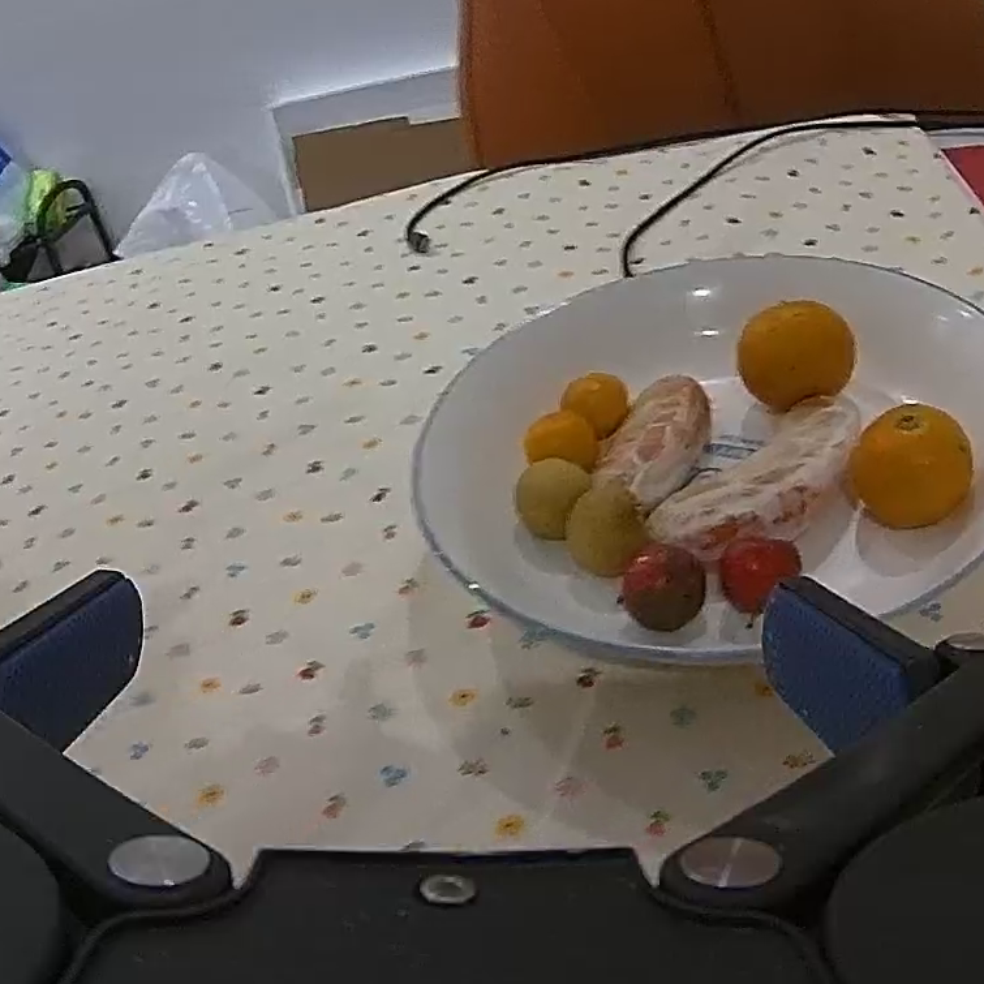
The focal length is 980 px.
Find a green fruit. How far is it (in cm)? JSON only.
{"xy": [604, 532], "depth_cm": 29.4}
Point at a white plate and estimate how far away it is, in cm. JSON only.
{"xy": [929, 343], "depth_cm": 32.4}
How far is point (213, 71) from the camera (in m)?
1.882
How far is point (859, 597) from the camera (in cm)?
25.9
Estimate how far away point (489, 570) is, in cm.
28.9
